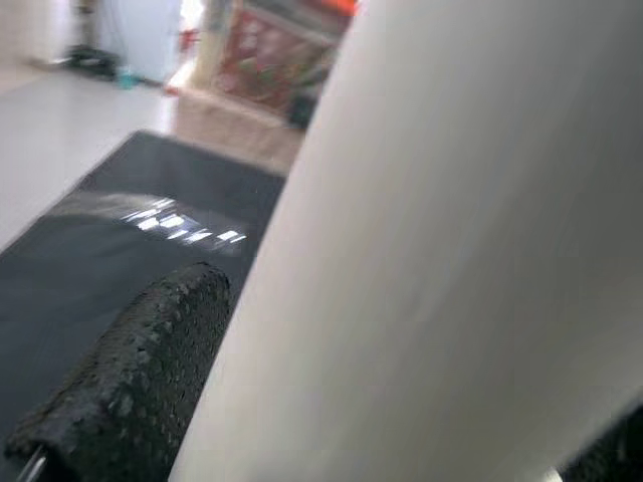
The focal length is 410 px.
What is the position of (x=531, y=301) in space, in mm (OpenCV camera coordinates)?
(24, 7, 48)

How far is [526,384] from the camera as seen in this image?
0.171 ft

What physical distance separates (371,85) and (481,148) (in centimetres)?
1.9

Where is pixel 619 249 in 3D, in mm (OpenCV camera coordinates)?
(32, 1, 44)

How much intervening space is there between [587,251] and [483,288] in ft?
0.039

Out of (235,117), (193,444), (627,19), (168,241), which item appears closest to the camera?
(627,19)

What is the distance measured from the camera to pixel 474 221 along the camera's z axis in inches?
1.85

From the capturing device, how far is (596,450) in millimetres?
66

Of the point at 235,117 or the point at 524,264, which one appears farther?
the point at 235,117

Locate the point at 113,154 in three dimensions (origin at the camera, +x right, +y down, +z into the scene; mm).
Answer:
(-259, -105, 498)

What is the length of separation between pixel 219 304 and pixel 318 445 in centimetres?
3.8

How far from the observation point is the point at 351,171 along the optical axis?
56 mm

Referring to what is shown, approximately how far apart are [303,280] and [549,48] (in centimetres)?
4.1

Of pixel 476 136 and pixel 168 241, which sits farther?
pixel 168 241

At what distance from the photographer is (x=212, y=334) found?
0.268 ft

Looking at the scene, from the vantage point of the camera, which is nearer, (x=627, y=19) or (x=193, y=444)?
(x=627, y=19)

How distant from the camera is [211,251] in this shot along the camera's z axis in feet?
1.313

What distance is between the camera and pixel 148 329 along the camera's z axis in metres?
0.063

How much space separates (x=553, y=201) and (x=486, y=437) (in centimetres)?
3.4

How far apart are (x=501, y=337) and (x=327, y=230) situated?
2.6cm

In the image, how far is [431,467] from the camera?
59mm

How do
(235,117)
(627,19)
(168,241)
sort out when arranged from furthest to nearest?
(235,117) → (168,241) → (627,19)

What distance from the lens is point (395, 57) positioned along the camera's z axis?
5.3 cm
